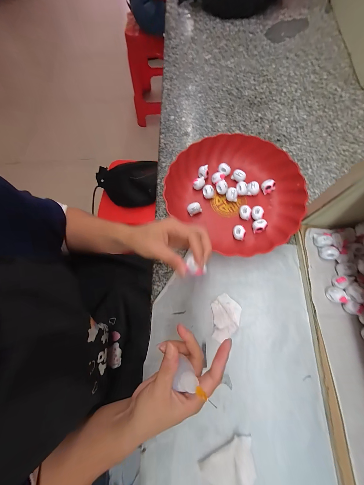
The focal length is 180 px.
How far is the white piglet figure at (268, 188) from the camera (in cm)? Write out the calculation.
Edge pixels: (268, 179), (267, 194)
Physical size ≈ 2.9 cm
Apparent size = √((268 - 267)² + (194 - 179)²) = 15 px
Depth = focal length × physical size / apparent size = 180 × 2.9 / 15 = 34.8 cm
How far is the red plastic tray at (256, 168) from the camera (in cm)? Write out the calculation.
Edge pixels: (163, 194), (307, 194)
Physical size ≈ 27.3 cm
Apparent size = 307 - 163 = 144 px
Depth = focal length × physical size / apparent size = 180 × 27.3 / 144 = 34.1 cm
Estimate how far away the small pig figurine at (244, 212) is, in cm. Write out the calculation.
Edge pixels: (245, 204), (245, 220)
Physical size ≈ 2.9 cm
Apparent size = 220 - 204 = 16 px
Depth = focal length × physical size / apparent size = 180 × 2.9 / 16 = 32.6 cm
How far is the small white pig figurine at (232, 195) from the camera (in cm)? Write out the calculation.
Edge pixels: (231, 186), (231, 202)
Physical size ≈ 3.0 cm
Apparent size = 202 - 186 = 16 px
Depth = focal length × physical size / apparent size = 180 × 3.0 / 16 = 33.8 cm
